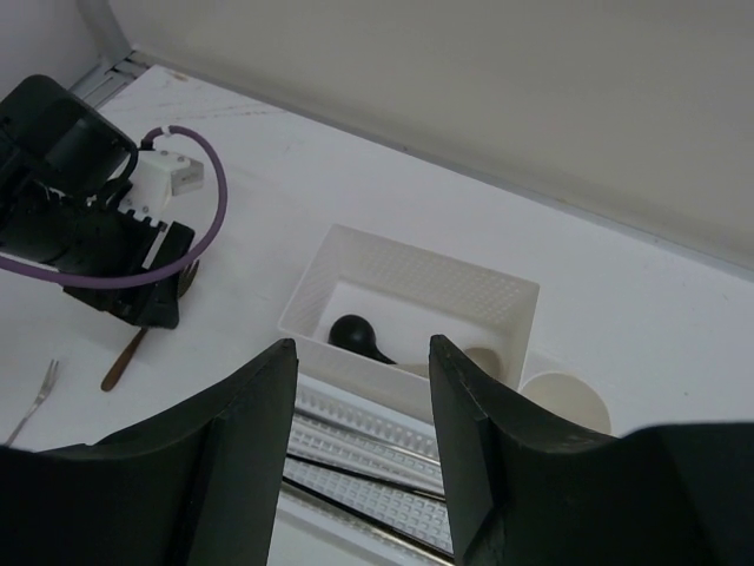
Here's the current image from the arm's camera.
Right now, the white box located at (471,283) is 307 millimeters from the gripper tips.
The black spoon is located 307 millimeters from the end effector's fingertips.
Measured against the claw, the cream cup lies right.
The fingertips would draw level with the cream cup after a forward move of 95 millimeters.
